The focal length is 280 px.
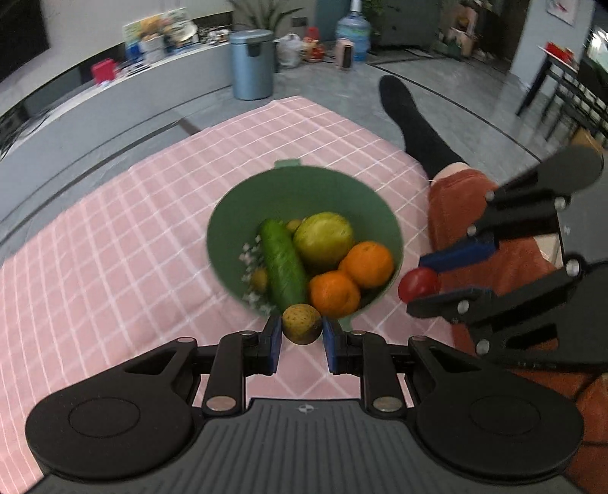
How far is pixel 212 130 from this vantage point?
1.678 feet

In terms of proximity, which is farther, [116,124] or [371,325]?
[116,124]

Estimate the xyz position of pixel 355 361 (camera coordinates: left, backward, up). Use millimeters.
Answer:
(-19, -97, -39)

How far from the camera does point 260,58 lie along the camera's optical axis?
1.220 meters

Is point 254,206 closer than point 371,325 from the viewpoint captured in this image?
No

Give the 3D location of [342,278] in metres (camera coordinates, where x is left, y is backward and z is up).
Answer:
(-0.035, -0.248, -0.021)

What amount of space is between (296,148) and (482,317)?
17.03 inches

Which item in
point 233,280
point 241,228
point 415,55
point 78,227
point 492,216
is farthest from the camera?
point 415,55

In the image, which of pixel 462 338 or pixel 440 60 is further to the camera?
pixel 440 60

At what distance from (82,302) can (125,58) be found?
1701 mm

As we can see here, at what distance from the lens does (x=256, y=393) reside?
0.256 m

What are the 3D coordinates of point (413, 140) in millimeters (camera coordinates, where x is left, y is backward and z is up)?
(-203, -465, 209)

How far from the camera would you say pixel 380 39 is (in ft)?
6.497

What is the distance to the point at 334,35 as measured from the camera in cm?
200.6

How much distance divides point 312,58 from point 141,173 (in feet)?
6.477

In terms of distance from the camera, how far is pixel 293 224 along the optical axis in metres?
0.346

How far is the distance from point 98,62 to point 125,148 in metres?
0.655

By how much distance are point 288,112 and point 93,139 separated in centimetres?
131.4

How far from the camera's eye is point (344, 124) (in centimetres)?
53.6

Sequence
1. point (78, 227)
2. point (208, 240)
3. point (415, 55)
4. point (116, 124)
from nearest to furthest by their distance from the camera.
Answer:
point (208, 240)
point (78, 227)
point (116, 124)
point (415, 55)

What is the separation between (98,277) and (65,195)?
116.3 centimetres

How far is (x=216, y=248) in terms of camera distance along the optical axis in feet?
0.898

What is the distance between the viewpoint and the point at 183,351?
0.085 meters
